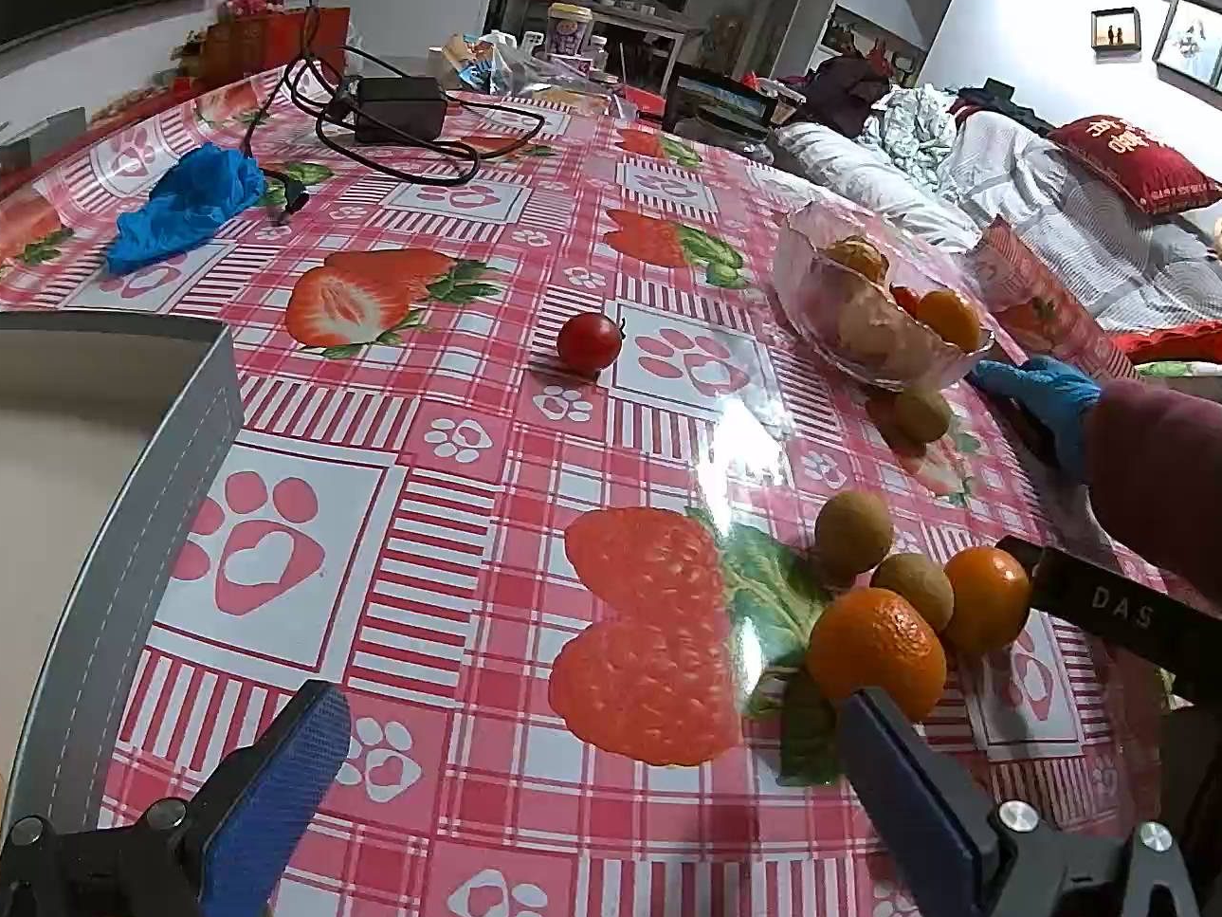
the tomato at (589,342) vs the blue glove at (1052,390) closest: the tomato
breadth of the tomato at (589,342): 0.021 m
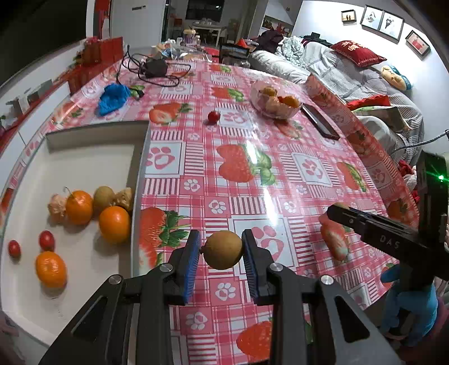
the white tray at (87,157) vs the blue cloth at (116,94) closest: the white tray
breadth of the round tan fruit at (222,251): 0.027 m
